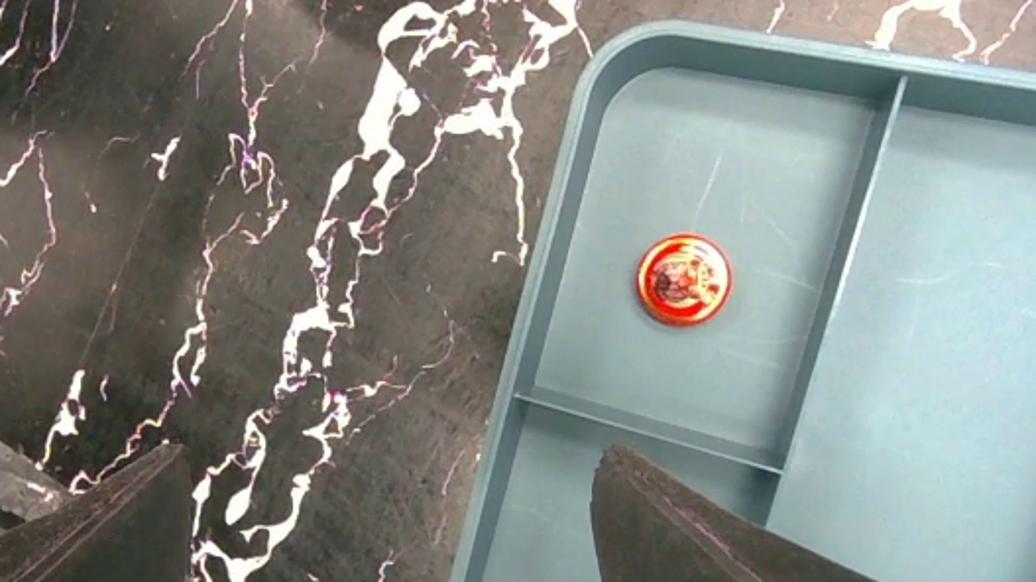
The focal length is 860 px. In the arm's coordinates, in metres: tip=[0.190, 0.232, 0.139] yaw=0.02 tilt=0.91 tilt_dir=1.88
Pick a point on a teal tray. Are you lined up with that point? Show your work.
Teal tray: at (981, 323)
Going straight down, the gripper lands at: (510, 411)
Error right in the picture ≈ 0.123 m
Error up in the picture ≈ 0.024 m
Picture right, in the arm's axes = (cos(yaw), sin(yaw)) = (cos(0.02), sin(0.02)) = (1.000, 0.020)
Picture up, in the arm's axes = (-sin(yaw), cos(yaw)) = (-0.020, 1.000)
Move = error right * picture right + error up * picture up = 0.123 * (1.000, 0.020) + 0.024 * (-0.020, 1.000) = (0.123, 0.026) m
Target = tip + move = (0.190, 0.232) + (0.123, 0.026) = (0.313, 0.258) m
Length of the move = sqrt(0.123^2 + 0.026^2) = 0.126 m
Lined up (within 0.02 m)? 0.126 >= 0.02, so no
